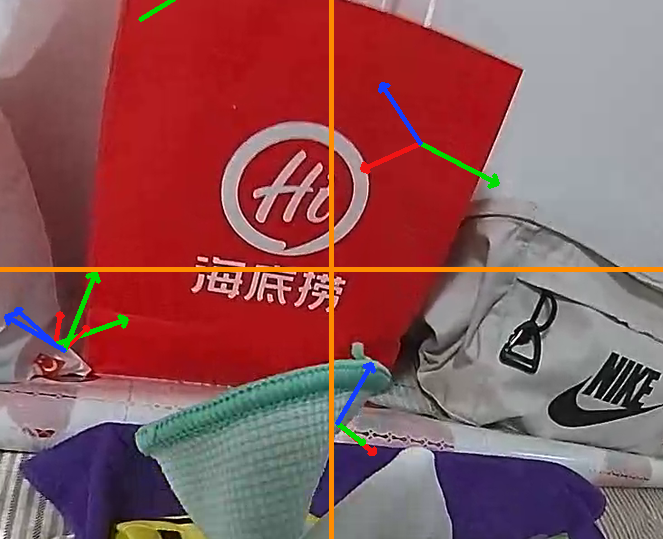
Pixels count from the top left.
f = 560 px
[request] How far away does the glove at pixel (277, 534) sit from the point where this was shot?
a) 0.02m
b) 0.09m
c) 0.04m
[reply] b) 0.09m
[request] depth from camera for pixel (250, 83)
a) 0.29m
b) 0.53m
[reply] a) 0.29m
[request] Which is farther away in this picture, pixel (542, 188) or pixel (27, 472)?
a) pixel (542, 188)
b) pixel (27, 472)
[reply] a) pixel (542, 188)
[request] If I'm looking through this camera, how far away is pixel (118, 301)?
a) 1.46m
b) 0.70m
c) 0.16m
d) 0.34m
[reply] d) 0.34m
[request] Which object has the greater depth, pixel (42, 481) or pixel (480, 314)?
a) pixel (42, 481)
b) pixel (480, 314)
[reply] b) pixel (480, 314)
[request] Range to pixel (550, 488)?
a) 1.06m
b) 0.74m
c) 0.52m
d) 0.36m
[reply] d) 0.36m
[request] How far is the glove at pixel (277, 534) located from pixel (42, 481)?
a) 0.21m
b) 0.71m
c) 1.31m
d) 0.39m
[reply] a) 0.21m
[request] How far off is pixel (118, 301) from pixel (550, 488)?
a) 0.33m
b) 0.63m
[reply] a) 0.33m
